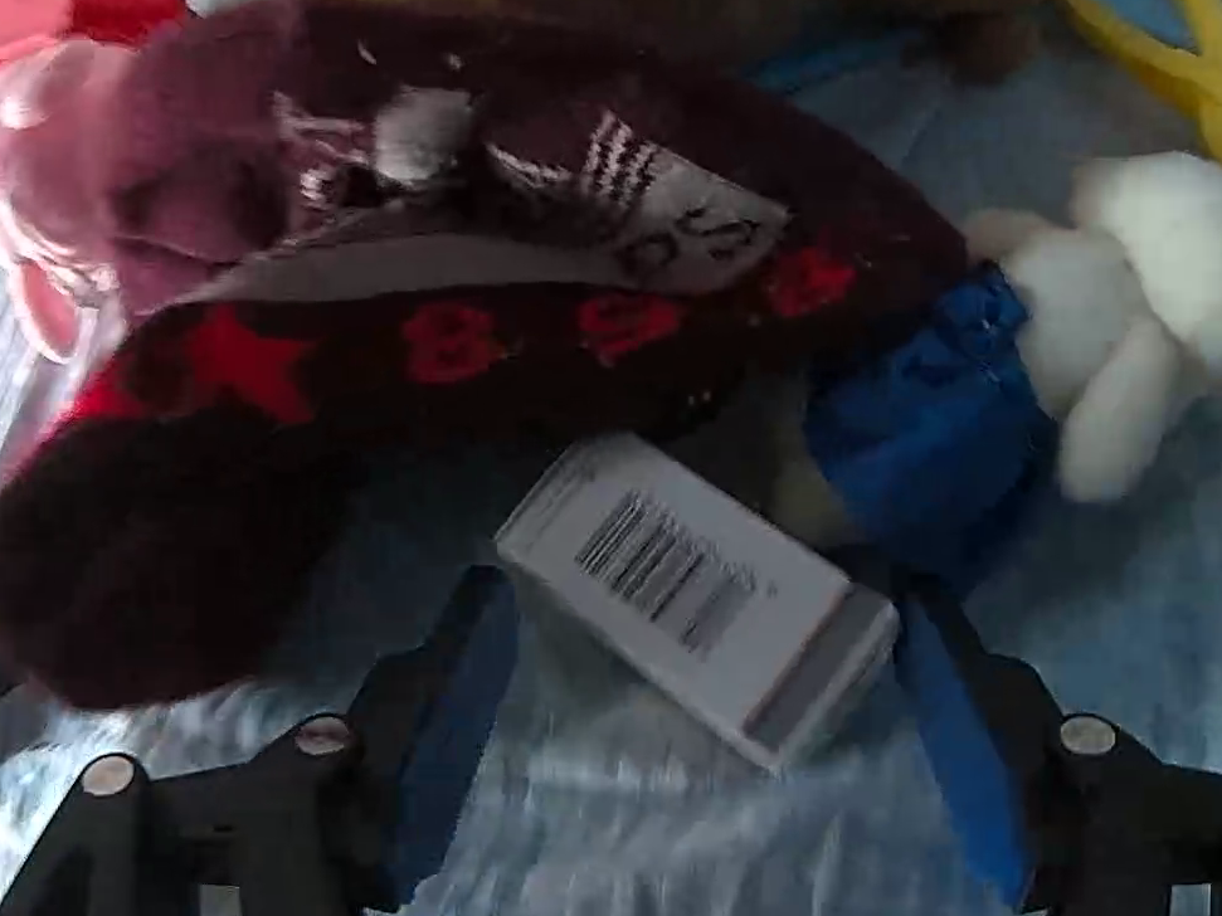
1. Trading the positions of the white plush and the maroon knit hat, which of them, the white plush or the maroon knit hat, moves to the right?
the maroon knit hat
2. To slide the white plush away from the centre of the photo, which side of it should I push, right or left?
left
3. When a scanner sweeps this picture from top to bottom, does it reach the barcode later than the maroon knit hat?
yes
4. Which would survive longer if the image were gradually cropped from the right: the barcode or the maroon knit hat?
the maroon knit hat
